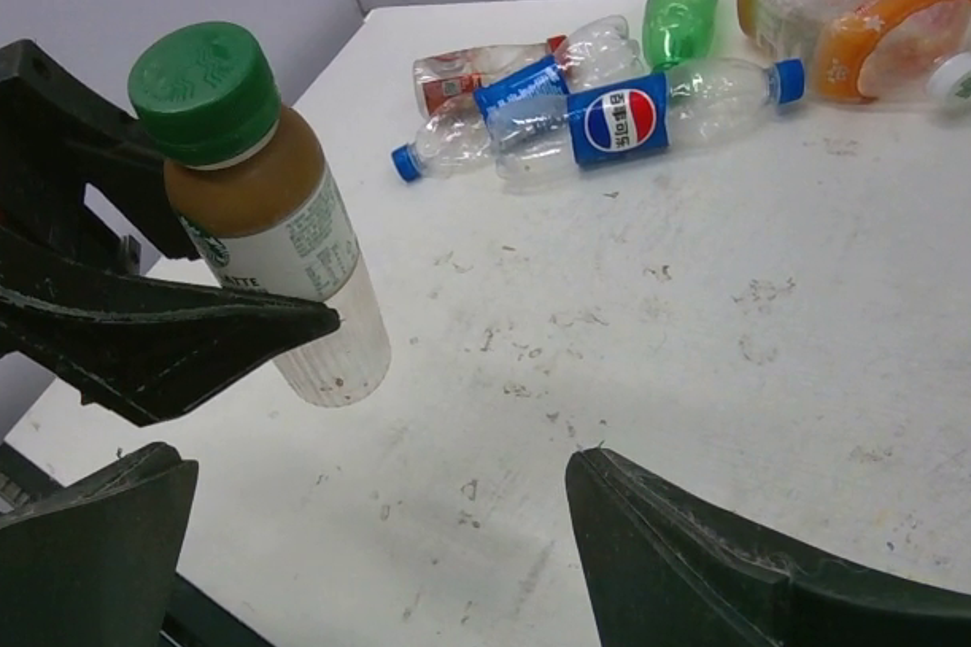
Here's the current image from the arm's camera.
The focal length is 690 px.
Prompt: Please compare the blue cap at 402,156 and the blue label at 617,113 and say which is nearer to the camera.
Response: the blue label

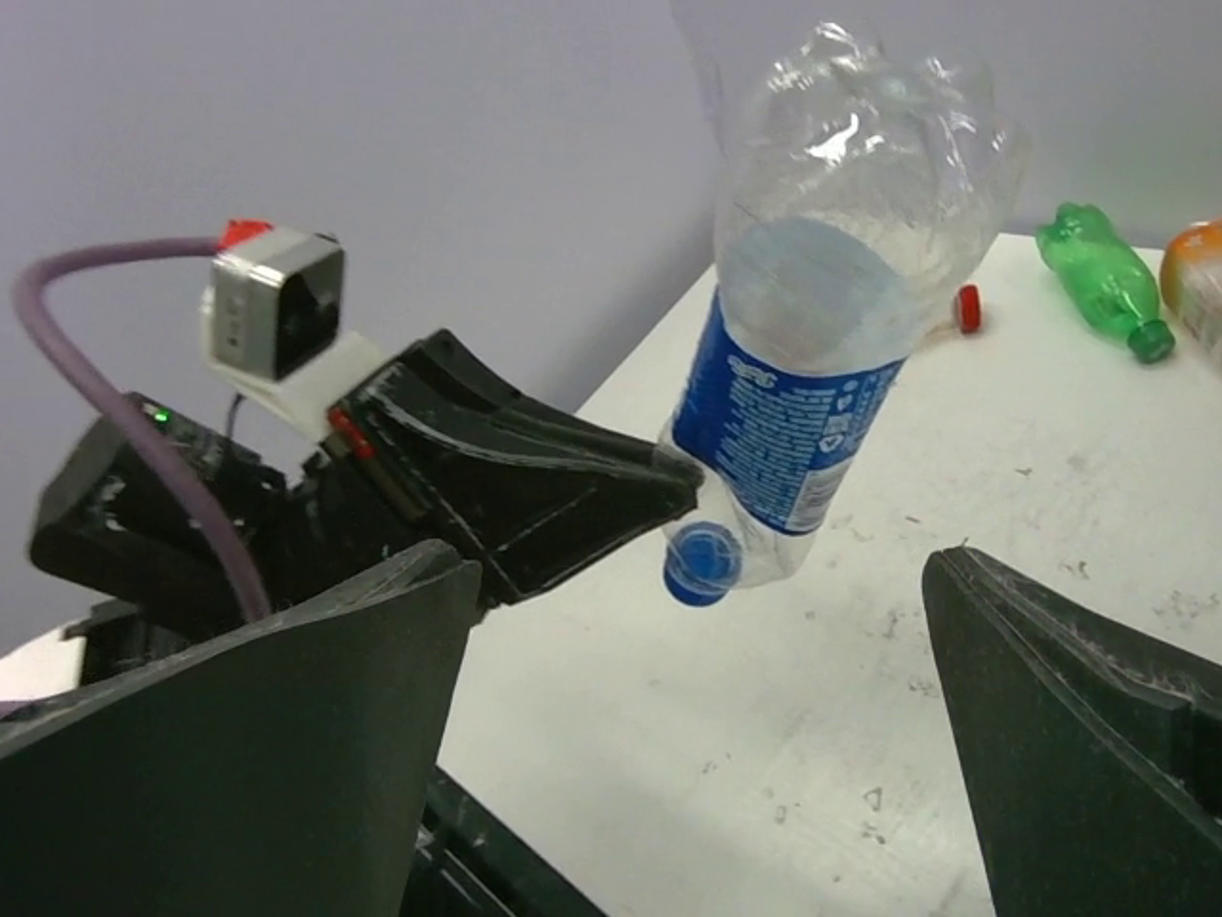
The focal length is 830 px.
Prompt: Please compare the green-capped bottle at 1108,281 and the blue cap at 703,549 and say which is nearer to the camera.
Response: the blue cap

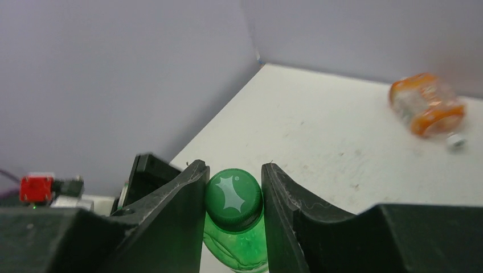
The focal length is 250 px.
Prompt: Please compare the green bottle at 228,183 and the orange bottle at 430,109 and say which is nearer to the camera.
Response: the green bottle

